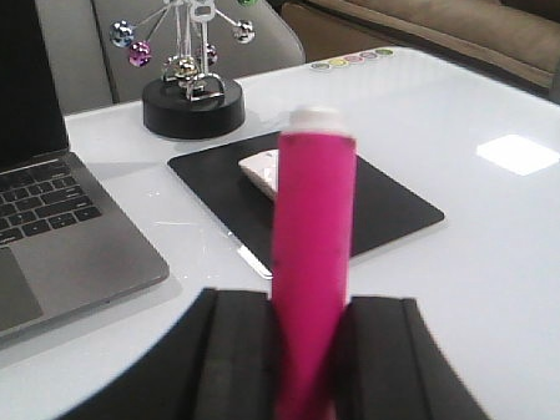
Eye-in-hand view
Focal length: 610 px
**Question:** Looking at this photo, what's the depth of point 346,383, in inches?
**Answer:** It's 3.8 inches away.

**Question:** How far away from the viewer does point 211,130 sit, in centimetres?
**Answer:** The camera is 60.9 centimetres from point 211,130.

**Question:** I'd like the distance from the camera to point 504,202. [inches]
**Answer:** Looks like 20.5 inches.

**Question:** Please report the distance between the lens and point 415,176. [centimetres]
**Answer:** Its depth is about 55.8 centimetres.

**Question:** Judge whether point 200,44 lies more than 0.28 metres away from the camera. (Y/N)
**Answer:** Y

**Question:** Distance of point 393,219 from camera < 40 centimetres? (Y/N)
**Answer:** N

